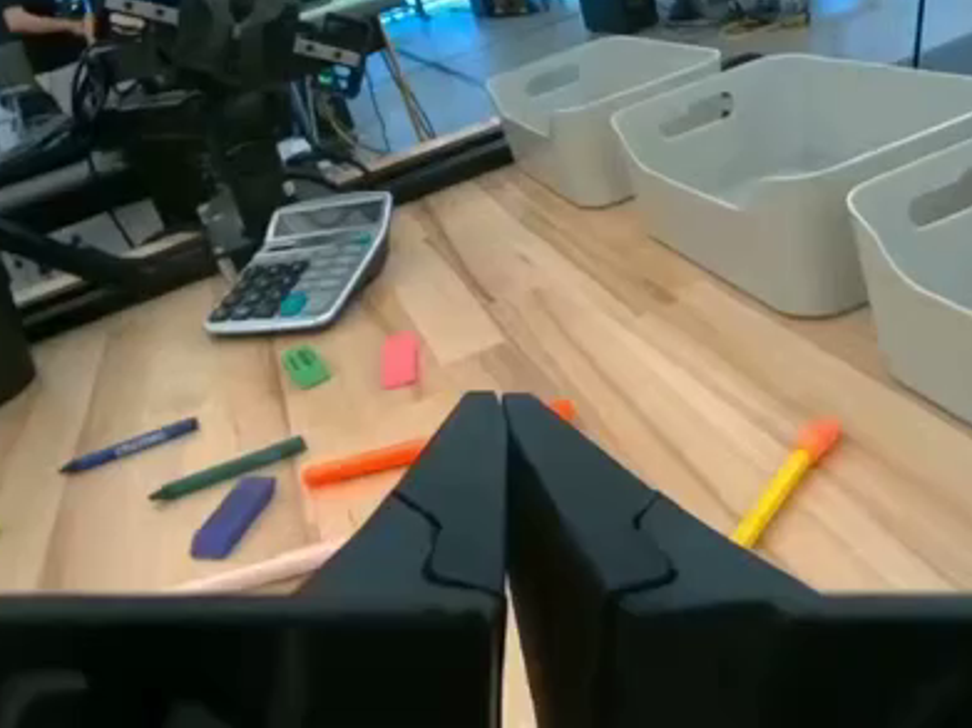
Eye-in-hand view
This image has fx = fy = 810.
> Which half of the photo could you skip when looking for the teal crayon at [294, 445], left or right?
right
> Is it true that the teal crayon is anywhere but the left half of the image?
no
